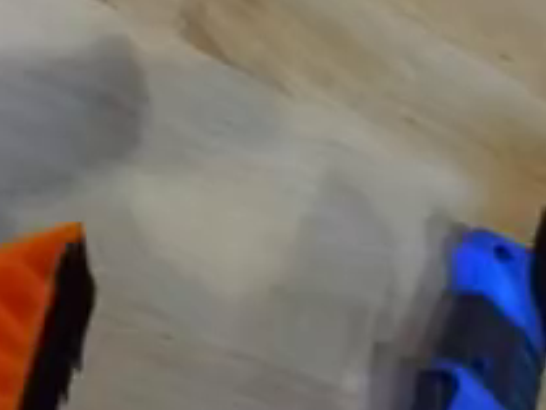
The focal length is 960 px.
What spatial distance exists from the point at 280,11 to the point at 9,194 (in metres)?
0.111

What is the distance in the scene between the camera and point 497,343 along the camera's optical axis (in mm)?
331

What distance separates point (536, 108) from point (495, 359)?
0.108m

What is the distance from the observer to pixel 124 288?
1.024ft

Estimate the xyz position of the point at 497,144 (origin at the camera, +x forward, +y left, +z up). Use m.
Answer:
(0.373, -0.088, 0.023)

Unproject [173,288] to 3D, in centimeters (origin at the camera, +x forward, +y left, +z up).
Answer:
(31.9, 3.3, -2.8)

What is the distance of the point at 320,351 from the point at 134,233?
82 mm

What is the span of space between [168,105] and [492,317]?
0.134 metres

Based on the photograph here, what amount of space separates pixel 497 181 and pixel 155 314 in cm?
14.6

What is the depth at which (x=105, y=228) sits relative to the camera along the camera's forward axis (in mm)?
308

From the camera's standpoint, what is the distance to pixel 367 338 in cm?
35.2

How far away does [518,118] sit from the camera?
1.232 feet

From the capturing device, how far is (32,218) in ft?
0.977

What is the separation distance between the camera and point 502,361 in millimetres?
331

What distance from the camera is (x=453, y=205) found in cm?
36.5

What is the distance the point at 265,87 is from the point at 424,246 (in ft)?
0.287

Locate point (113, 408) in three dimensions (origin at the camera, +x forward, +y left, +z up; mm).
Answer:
(313, 52, -67)

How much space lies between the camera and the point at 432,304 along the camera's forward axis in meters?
0.363
